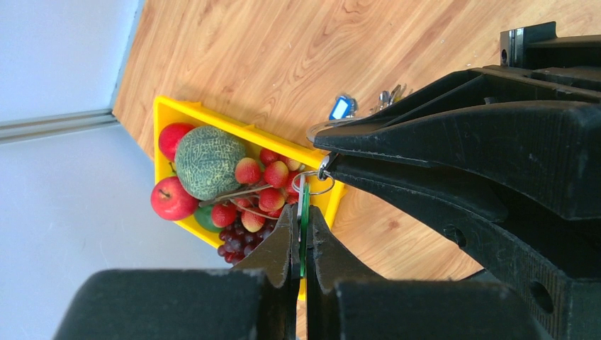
Q1. What's the camera depth reading for the spot at [379, 190], in inches?
A1. Roughly 5.2 inches from the viewpoint.

Q2. Next: the spot at [325, 136] or the spot at [119, 18], which is closer to the camera?
A2. The spot at [325, 136].

Q3. Which is farther from the spot the photo was taken from, the spot at [105, 108] or the spot at [23, 198]?
A3. The spot at [105, 108], I'd say.

Q4. Looking from the camera, how much further away is the spot at [25, 311] than the spot at [401, 43], in inches?
A4. Roughly 3.4 inches farther from the camera.

